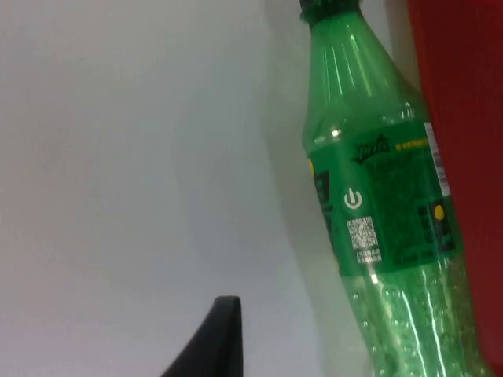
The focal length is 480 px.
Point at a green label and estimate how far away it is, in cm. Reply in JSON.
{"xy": [385, 201], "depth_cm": 20.5}
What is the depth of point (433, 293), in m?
0.206
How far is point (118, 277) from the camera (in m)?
0.246
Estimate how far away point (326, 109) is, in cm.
22.5
